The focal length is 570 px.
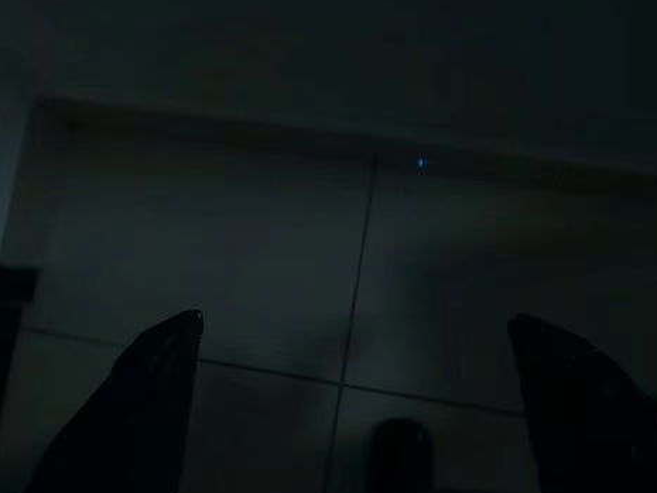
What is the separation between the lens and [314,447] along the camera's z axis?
60.3cm

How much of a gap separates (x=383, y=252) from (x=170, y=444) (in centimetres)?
56.9

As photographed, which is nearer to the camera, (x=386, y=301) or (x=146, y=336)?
(x=146, y=336)

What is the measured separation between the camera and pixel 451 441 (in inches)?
23.54

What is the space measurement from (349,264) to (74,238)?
329mm

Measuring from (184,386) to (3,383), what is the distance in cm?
62.4

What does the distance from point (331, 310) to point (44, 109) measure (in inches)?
15.46

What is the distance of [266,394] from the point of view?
2.026 feet

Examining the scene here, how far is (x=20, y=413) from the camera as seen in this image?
0.632 metres

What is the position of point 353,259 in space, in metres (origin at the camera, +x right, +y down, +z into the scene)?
(0.029, 0.015, 0.647)

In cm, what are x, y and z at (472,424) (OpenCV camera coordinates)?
(15.5, 19.2, 60.4)

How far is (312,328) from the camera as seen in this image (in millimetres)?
631

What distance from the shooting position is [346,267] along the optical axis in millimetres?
645

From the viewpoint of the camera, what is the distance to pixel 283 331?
63.1cm

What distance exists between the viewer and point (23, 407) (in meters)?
0.633

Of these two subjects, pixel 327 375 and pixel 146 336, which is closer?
pixel 146 336

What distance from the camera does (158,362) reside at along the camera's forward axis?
0.084 m

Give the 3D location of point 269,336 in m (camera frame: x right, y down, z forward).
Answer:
(-0.067, 0.102, 0.630)

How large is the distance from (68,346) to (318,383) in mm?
295

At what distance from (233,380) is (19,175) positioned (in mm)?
324

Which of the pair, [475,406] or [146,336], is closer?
[146,336]
